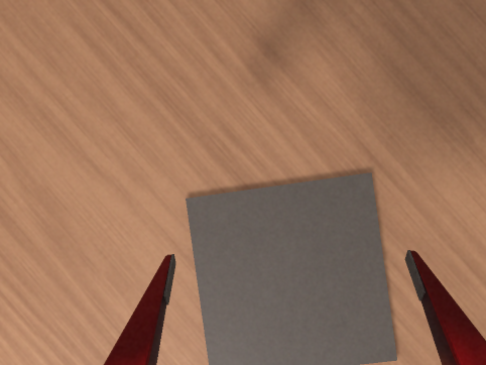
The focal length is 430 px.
Question: How far ahead along the tool axis is the surface at (366,84) from the TCP? Roughly is fine. Don't use digits.
Answer: Four inches.

Question: Euclidean distance, fingertips → the tile at (291,277)? Roughly is fine. Don't use digits.
Answer: Two inches.

Question: By how much should the gripper move forward to bring its tips level with the surface at (456,20)? Roughly is fine. Don't use digits.
Answer: Four inches.

Question: Does the extended centerline of the gripper come within 0.7 inches of the surface at (366,84)? Return a boolean.
Answer: False

Question: Must the jaws be moved left so they line up with the surface at (456,20)? Return a boolean.
Answer: False

